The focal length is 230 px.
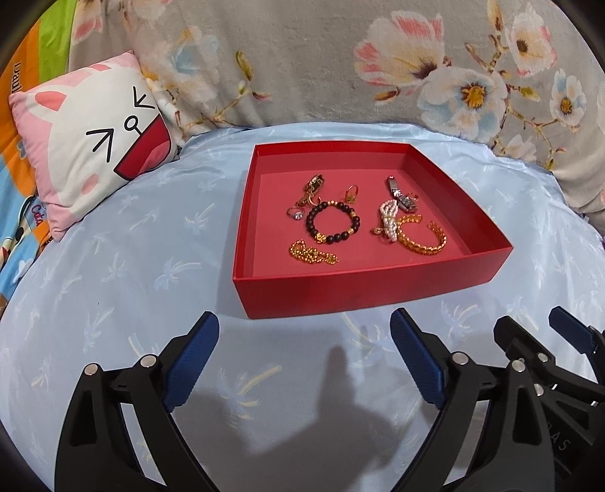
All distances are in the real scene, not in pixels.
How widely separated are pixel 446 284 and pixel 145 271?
283 mm

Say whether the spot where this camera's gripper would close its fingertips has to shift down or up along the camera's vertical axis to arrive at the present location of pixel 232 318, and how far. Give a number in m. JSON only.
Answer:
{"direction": "down", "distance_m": 0.021}

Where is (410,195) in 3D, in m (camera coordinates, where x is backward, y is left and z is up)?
(-0.291, -0.149, 0.069)

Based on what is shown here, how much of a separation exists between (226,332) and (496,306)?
245 millimetres

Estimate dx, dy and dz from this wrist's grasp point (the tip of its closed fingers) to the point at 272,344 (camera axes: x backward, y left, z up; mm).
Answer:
(-22, 21, -35)

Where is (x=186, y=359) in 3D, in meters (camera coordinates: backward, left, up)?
(-0.074, 0.045, -0.044)

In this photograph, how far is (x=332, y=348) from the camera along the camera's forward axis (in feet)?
0.49

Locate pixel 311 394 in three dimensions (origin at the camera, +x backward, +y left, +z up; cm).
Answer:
(-12.6, -0.6, -9.4)

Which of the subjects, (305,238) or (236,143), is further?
(236,143)

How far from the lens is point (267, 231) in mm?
240

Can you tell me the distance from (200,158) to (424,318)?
0.40 m

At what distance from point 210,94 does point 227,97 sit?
0.135 feet

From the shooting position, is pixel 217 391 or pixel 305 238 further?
pixel 305 238

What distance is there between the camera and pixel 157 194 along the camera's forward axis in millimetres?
310

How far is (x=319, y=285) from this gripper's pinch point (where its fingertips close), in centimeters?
2.0

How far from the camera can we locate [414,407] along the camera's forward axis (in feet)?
0.37

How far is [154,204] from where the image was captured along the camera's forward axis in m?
0.29

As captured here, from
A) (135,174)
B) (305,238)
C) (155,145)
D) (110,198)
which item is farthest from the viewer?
(155,145)

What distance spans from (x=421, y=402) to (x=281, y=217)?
0.735 feet

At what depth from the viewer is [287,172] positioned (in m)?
0.34

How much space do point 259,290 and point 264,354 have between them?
0.05 metres

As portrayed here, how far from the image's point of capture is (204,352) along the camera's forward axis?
9.1 centimetres

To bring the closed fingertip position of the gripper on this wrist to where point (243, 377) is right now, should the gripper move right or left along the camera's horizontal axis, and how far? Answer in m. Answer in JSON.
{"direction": "left", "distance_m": 0.039}

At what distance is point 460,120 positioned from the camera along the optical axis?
369 millimetres

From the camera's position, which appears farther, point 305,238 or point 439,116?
point 439,116

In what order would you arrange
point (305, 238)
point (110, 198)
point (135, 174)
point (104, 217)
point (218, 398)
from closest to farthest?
point (218, 398)
point (305, 238)
point (104, 217)
point (110, 198)
point (135, 174)

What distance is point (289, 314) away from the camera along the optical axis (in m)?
0.17
